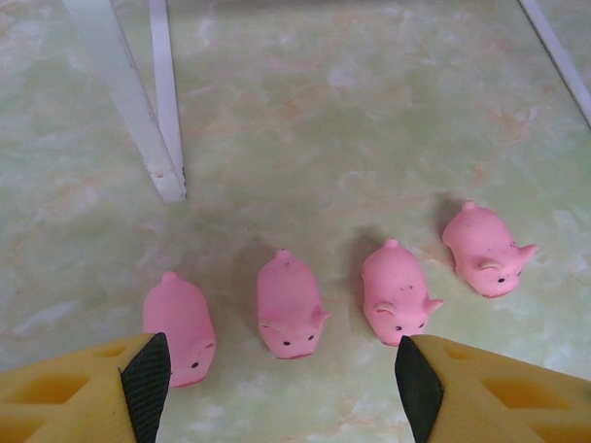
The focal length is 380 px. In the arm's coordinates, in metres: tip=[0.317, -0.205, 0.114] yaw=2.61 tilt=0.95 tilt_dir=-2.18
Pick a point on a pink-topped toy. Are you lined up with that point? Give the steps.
Pink-topped toy: at (490, 260)
Going straight down, the gripper lands at: (264, 356)
Error right in the picture ≈ 0.109 m
Error up in the picture ≈ 0.044 m
Picture right, in the arm's axes = (cos(yaw), sin(yaw)) = (cos(2.61), sin(2.61)) = (-0.862, 0.507)
Picture up, in the arm's axes = (-sin(yaw), cos(yaw)) = (-0.507, -0.862)
Move = error right * picture right + error up * picture up = 0.109 * (-0.862, 0.507) + 0.044 * (-0.507, -0.862) = (-0.116, 0.017) m
New position = tip + move = (0.317, -0.205) + (-0.116, 0.017) = (0.201, -0.188) m
Length of the move = sqrt((-0.116)^2 + 0.017^2) = 0.117 m
Lined up (within 0.02 m)? 0.117 >= 0.02, so no
